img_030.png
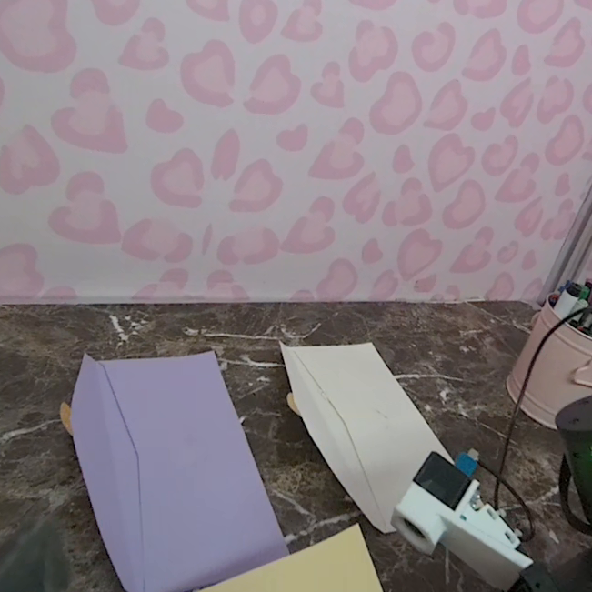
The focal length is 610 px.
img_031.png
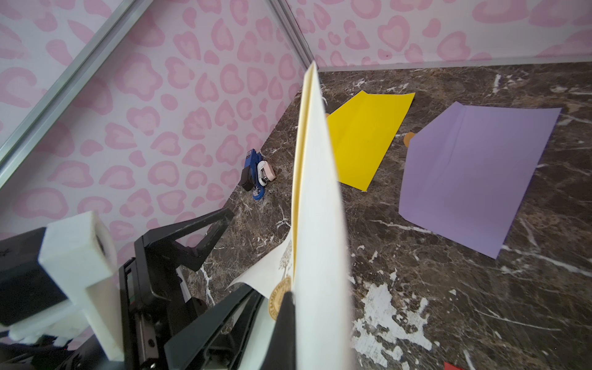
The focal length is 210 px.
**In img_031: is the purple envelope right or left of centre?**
Right.

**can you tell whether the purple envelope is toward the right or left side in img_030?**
Left.

